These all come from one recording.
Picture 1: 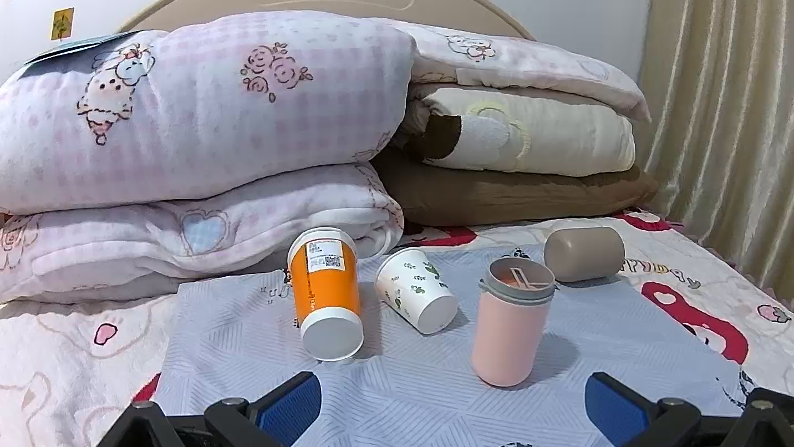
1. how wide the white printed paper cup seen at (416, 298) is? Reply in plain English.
My estimate is 2.6 in.
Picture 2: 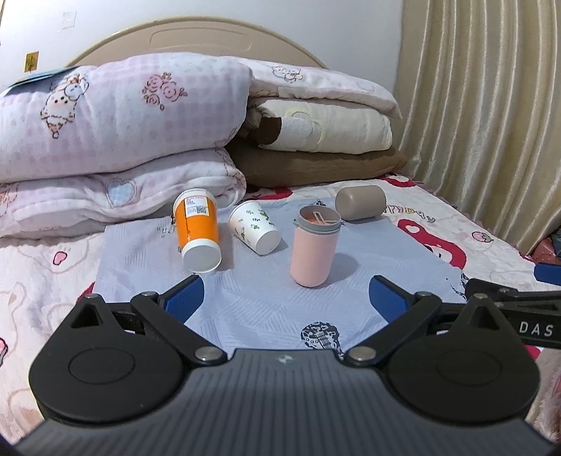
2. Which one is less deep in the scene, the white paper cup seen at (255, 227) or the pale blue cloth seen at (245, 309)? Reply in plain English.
The pale blue cloth, I think.
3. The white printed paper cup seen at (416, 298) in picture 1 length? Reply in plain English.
Maybe 3.9 in.
